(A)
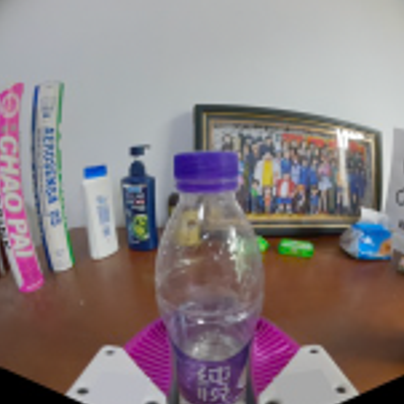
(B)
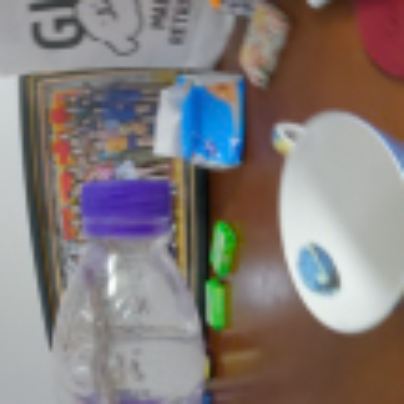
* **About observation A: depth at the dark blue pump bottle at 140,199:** 49.2 cm
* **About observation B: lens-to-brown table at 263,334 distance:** 41.6 cm
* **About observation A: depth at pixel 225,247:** 10.0 cm
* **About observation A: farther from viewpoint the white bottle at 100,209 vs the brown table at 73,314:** the white bottle
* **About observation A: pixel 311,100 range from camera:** 61.6 cm
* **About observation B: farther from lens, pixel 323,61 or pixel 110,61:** pixel 110,61
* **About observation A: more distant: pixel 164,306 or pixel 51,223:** pixel 51,223
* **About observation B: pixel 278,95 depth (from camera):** 36.5 cm
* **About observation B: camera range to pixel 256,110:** 42.4 cm
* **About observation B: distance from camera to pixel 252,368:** 44.0 cm
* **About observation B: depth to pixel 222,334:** 56.7 cm
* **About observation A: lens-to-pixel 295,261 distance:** 47.4 cm
